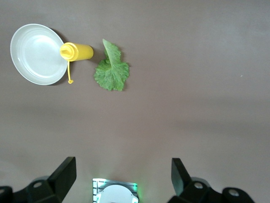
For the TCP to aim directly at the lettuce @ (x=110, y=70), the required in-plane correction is 7.0 cm to the left and 12.2 cm up.
